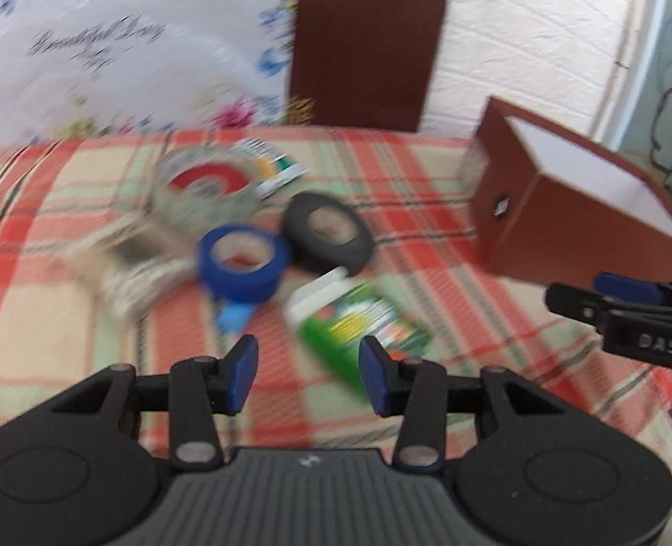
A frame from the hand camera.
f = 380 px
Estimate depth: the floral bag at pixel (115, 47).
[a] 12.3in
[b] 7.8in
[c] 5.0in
a
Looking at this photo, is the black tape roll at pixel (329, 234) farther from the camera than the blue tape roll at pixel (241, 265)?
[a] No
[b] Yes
b
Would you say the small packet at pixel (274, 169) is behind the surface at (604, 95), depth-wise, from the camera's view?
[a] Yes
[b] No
b
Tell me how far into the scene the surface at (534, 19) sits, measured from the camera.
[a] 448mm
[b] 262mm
a
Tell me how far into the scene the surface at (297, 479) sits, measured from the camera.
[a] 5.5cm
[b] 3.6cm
a
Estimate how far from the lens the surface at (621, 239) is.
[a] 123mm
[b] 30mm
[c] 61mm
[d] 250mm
d
